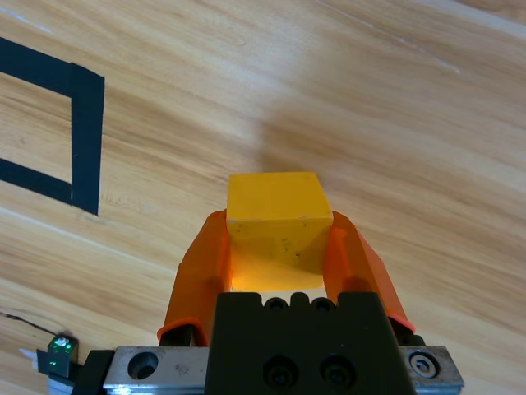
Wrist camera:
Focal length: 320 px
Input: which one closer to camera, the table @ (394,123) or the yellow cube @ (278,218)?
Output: The yellow cube.
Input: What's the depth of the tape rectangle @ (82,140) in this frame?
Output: 200 mm.
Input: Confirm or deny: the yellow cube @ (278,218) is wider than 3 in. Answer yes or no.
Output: No.
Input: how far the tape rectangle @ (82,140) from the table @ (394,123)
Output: 184 mm.
